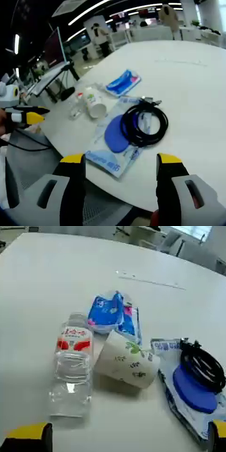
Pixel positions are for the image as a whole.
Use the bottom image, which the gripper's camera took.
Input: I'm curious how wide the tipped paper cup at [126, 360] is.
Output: ~3.1 inches.
